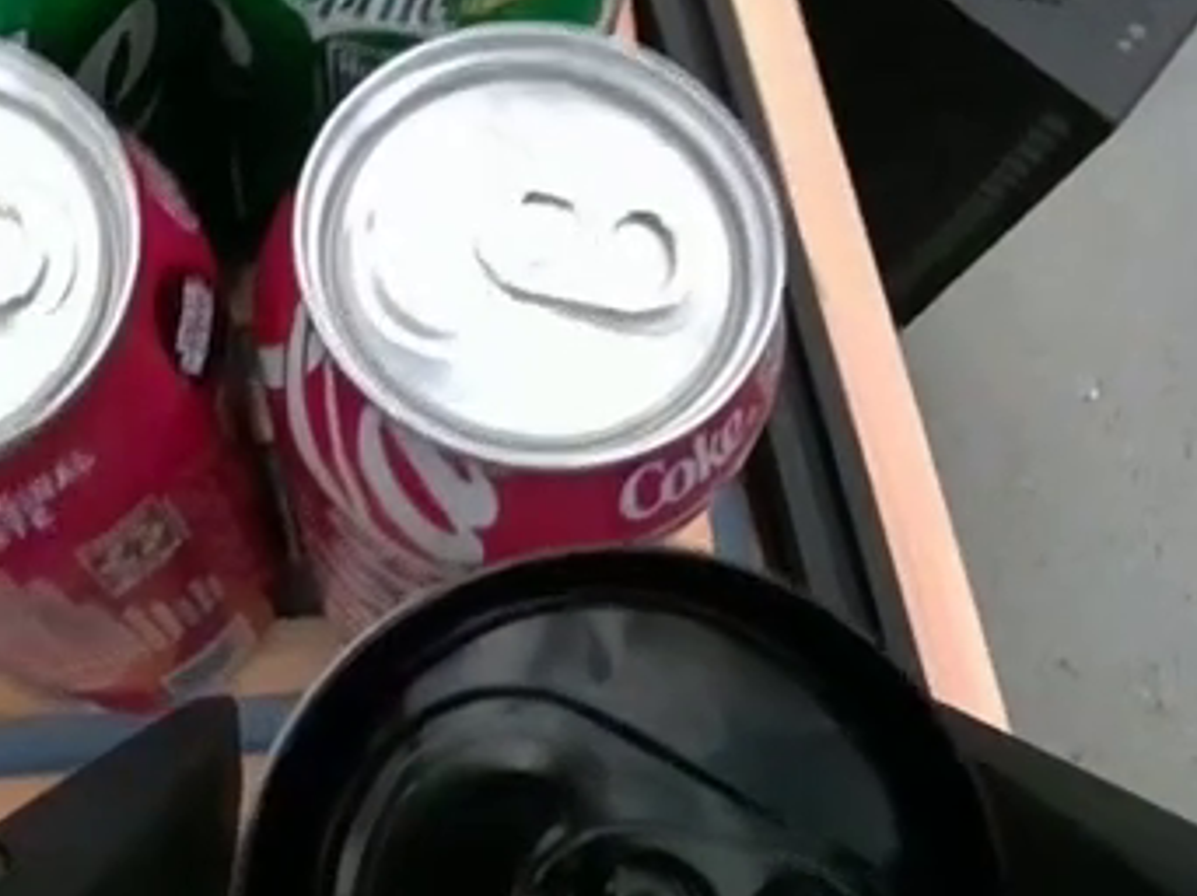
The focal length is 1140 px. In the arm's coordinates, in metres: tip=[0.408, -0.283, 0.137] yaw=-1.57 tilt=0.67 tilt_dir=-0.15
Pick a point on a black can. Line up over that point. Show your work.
Black can: at (614, 887)
Spot straight below the gripper: (575, 752)
Gap right in the image ≈ -0.004 m
Gap up in the image ≈ -0.013 m
Image right, in the arm's axes = (cos(yaw), sin(yaw)) = (cos(-1.57), sin(-1.57)) = (0.001, -1.000)
Image up, in the arm's axes = (-sin(yaw), cos(yaw)) = (1.000, 0.001)
Move = gap right × image right + gap up × image up = -0.004 × (0.001, -1.000) + (-0.013) × (1.000, 0.001) = (-0.013, 0.004) m
Goal = tip + move = (0.408, -0.283) + (-0.013, 0.004) = (0.395, -0.279) m
Length of the move = √((-0.013)² + 0.004²) = 0.014 m
Lined up before the move (within 0.02 m)? 0.014 < 0.02, so yes
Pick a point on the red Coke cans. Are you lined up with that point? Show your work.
Red Coke cans: at (526, 309)
Spot straight below the gripper: (575, 752)
Gap right in the image ≈ -0.004 m
Gap up in the image ≈ 0.048 m
Image right, in the arm's axes = (cos(yaw), sin(yaw)) = (cos(-1.57), sin(-1.57)) = (0.001, -1.000)
Image up, in the arm's axes = (-sin(yaw), cos(yaw)) = (1.000, 0.001)
Move = gap right × image right + gap up × image up = -0.004 × (0.001, -1.000) + 0.048 × (1.000, 0.001) = (0.048, 0.004) m
Goal = tip + move = (0.408, -0.283) + (0.048, 0.004) = (0.456, -0.279) m
Length of the move = √(0.048² + 0.004²) = 0.048 m
Lined up (within 0.02 m)? 0.048 ≥ 0.02, so no
